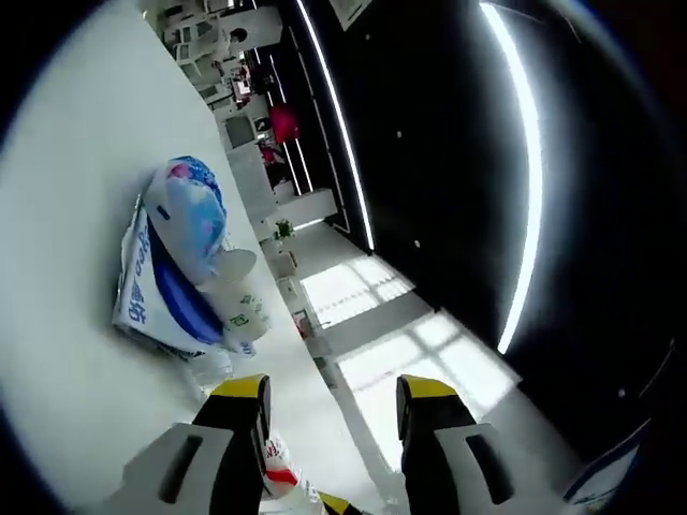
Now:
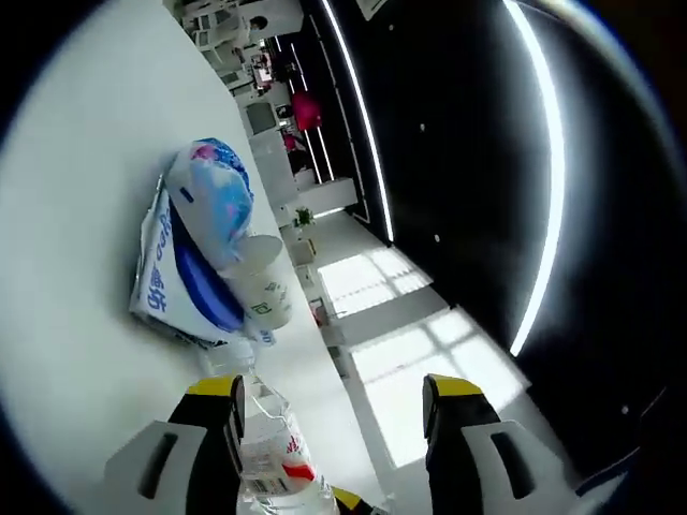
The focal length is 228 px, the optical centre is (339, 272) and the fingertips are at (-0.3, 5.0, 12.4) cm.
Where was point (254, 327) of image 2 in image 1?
[234, 339]
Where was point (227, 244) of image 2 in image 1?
[203, 259]
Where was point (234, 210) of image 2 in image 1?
[209, 226]
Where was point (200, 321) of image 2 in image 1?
[179, 333]
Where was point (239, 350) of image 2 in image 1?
[219, 360]
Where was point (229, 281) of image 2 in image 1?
[206, 295]
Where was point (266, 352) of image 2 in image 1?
[247, 363]
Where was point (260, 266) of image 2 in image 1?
[236, 280]
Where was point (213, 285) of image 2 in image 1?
[191, 299]
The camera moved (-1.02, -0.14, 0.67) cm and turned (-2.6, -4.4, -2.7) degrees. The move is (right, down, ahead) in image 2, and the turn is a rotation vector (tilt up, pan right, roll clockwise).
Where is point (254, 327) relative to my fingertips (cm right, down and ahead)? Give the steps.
Same point in image 1: (234, 339)
Lens distortion: too large to triangulate
Depth ≈ 24.2 cm
Right of the camera ≈ -9.6 cm
Down from the camera ≈ 6.3 cm
From the fingertips = (right, down, depth) - fingertips = (-9.6, 6.3, 24.2) - (-0.3, 5.0, 12.4) = (-9.3, 1.3, 11.8) cm
Between the fingers? no
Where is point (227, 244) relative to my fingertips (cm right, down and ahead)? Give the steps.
Same point in image 1: (203, 259)
Lens distortion: too large to triangulate
Depth ≈ 17.1 cm
Right of the camera ≈ -9.2 cm
Down from the camera ≈ -2.3 cm
From the fingertips = (right, down, depth) - fingertips = (-9.2, -2.3, 17.1) - (-0.3, 5.0, 12.4) = (-8.9, -7.3, 4.7) cm
Between the fingers? no
